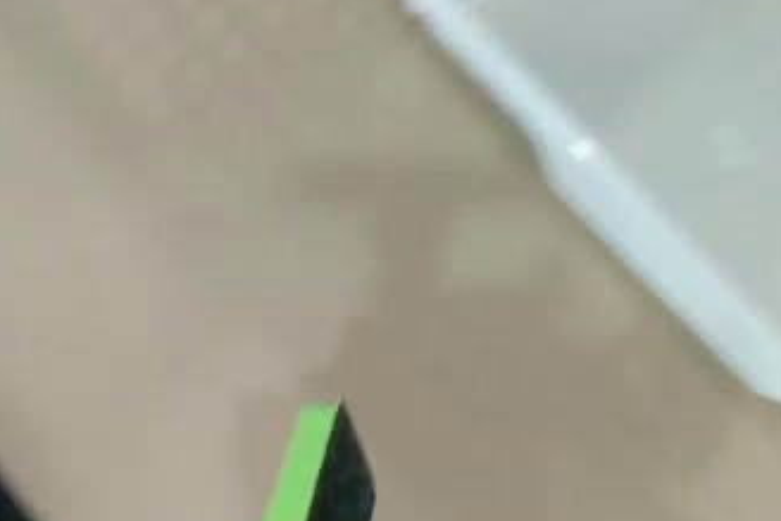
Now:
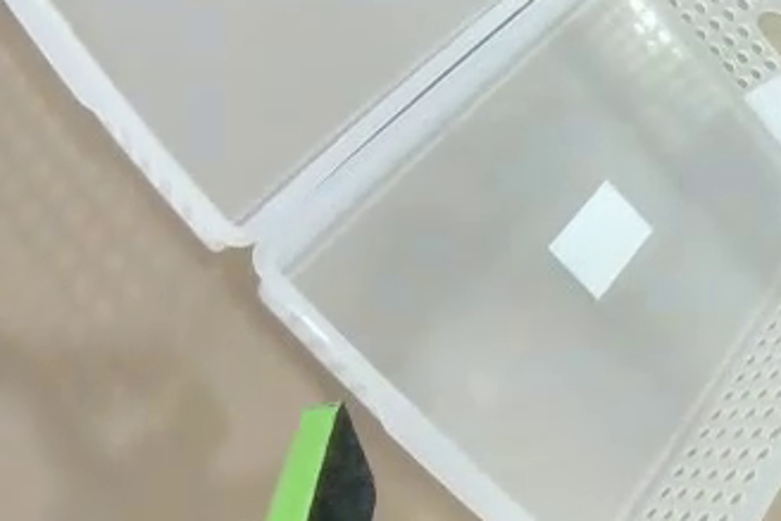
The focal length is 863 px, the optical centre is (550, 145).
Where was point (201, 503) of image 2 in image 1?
[343, 284]
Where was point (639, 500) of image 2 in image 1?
out of view
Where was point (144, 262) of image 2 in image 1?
out of view
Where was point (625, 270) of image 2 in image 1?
out of view
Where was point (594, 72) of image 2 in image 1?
out of view
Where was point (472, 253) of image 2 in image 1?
out of view
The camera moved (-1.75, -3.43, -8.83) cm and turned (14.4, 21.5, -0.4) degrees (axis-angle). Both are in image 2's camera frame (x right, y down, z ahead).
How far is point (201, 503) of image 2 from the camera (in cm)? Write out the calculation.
In image 1: (343, 284)
Lens distortion: too large to triangulate
Depth by eye ≈ 27.8 cm
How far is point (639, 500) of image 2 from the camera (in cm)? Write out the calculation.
In image 1: out of view, so can't triangulate
Depth by eye ≈ 37.3 cm
